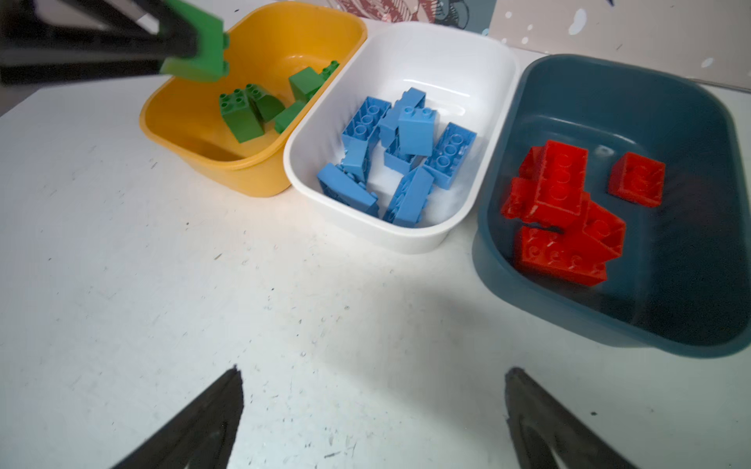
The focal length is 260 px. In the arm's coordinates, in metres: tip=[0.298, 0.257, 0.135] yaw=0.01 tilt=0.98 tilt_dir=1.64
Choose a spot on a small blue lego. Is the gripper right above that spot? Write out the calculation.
Small blue lego: at (444, 162)
Going straight down, the gripper lands at: (385, 384)
Gap right in the picture ≈ 0.066 m
Gap up in the picture ≈ 0.185 m
Picture right, in the arm's axes = (cos(yaw), sin(yaw)) = (cos(0.01), sin(0.01)) = (1.000, 0.010)
Picture up, in the arm's axes = (-sin(yaw), cos(yaw)) = (-0.010, 1.000)
Move = gap right * picture right + gap up * picture up = 0.066 * (1.000, 0.010) + 0.185 * (-0.010, 1.000) = (0.064, 0.186) m
New position = tip + move = (0.298, 0.257) + (0.064, 0.186) = (0.362, 0.443) m
Distance to move = sqrt(0.064^2 + 0.186^2) = 0.197 m
Lined up (within 0.02 m)? 0.197 >= 0.02, so no
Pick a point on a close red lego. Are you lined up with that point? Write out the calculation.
Close red lego: at (637, 173)
Going straight down, the gripper lands at: (385, 384)
Gap right in the picture ≈ 0.244 m
Gap up in the picture ≈ 0.164 m
Picture right, in the arm's axes = (cos(yaw), sin(yaw)) = (cos(0.01), sin(0.01)) = (1.000, 0.010)
Picture up, in the arm's axes = (-sin(yaw), cos(yaw)) = (-0.010, 1.000)
Move = gap right * picture right + gap up * picture up = 0.244 * (1.000, 0.010) + 0.164 * (-0.010, 1.000) = (0.242, 0.166) m
New position = tip + move = (0.298, 0.257) + (0.242, 0.166) = (0.540, 0.423) m
Distance to move = sqrt(0.242^2 + 0.166^2) = 0.293 m
Lined up (within 0.02 m)? 0.293 >= 0.02, so no
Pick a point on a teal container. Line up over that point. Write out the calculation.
Teal container: at (671, 301)
Going straight down, the gripper lands at: (385, 384)
Gap right in the picture ≈ 0.217 m
Gap up in the picture ≈ 0.050 m
Picture right, in the arm's axes = (cos(yaw), sin(yaw)) = (cos(0.01), sin(0.01)) = (1.000, 0.010)
Picture up, in the arm's axes = (-sin(yaw), cos(yaw)) = (-0.010, 1.000)
Move = gap right * picture right + gap up * picture up = 0.217 * (1.000, 0.010) + 0.050 * (-0.010, 1.000) = (0.216, 0.052) m
New position = tip + move = (0.298, 0.257) + (0.216, 0.052) = (0.514, 0.309) m
Distance to move = sqrt(0.216^2 + 0.052^2) = 0.222 m
Lined up to begin with (within 0.02 m)? 0.222 >= 0.02, so no
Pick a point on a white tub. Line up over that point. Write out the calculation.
White tub: at (455, 64)
Going straight down, the gripper lands at: (385, 384)
Gap right in the picture ≈ 0.091 m
Gap up in the picture ≈ 0.310 m
Picture right, in the arm's axes = (cos(yaw), sin(yaw)) = (cos(0.01), sin(0.01)) = (1.000, 0.010)
Picture up, in the arm's axes = (-sin(yaw), cos(yaw)) = (-0.010, 1.000)
Move = gap right * picture right + gap up * picture up = 0.091 * (1.000, 0.010) + 0.310 * (-0.010, 1.000) = (0.088, 0.311) m
New position = tip + move = (0.298, 0.257) + (0.088, 0.311) = (0.386, 0.568) m
Distance to move = sqrt(0.088^2 + 0.311^2) = 0.323 m
Lined up to begin with (within 0.02 m)? 0.323 >= 0.02, so no
